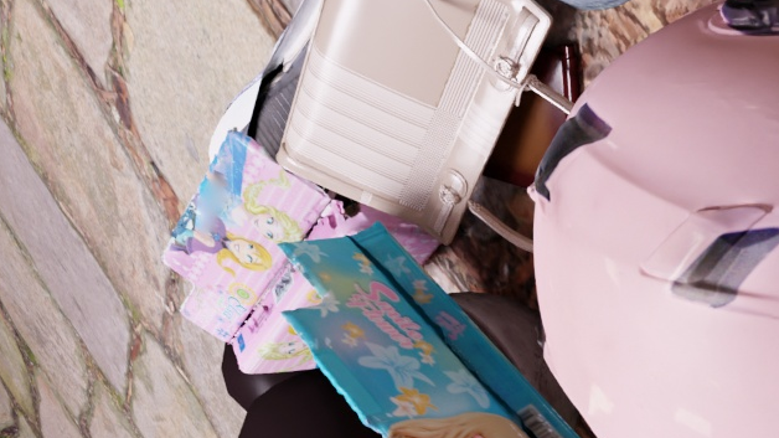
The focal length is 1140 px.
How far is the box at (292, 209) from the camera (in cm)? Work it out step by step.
Edge pixels: (222, 138), (434, 251)
Physical size ≈ 16.8 cm
Size in pixels = √((434 - 222)² + (251 - 138)²) = 240 px
Distance = focal length · physical size / size in pixels = 1140 · 16.8 / 240 = 79.8 cm
